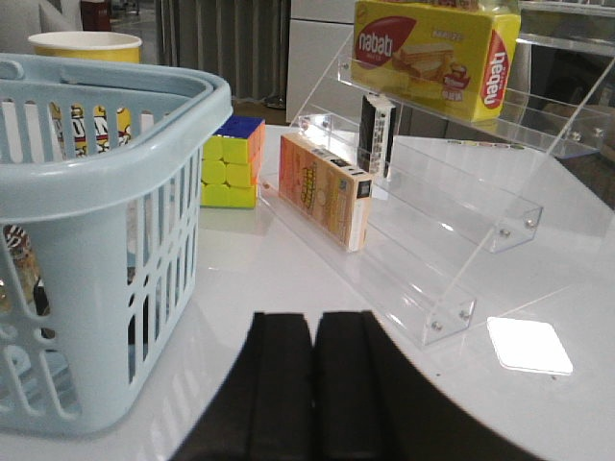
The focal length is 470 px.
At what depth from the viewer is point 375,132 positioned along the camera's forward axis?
0.47 metres

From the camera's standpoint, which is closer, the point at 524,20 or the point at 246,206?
the point at 524,20

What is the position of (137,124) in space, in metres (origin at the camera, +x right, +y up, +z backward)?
(-0.132, 0.075, -0.378)

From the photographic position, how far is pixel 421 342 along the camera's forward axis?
38.7cm

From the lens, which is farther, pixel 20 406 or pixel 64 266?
pixel 20 406

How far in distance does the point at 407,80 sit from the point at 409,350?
0.28 metres

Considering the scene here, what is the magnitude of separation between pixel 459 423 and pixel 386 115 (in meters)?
0.41

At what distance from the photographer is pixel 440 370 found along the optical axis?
0.36 meters

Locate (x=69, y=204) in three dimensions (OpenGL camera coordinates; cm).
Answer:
(-9.1, 0.6, -18.6)

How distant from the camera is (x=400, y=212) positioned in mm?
601

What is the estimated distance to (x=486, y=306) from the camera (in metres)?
0.43

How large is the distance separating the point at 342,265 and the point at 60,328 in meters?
0.29

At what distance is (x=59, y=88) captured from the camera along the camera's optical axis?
1.231 feet

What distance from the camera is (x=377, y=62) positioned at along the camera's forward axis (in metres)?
0.53

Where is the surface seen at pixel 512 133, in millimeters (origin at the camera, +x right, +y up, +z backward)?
(181, 74, -413)

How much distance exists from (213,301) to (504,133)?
0.964 feet

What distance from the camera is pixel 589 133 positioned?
0.38 meters

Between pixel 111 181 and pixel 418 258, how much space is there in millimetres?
369

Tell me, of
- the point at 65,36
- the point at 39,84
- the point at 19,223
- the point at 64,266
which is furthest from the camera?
the point at 65,36

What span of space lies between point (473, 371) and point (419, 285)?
11.1cm

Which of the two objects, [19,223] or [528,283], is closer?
[19,223]

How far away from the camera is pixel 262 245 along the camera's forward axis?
0.51m

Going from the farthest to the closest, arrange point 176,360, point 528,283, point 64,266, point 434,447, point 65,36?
1. point 65,36
2. point 528,283
3. point 176,360
4. point 64,266
5. point 434,447
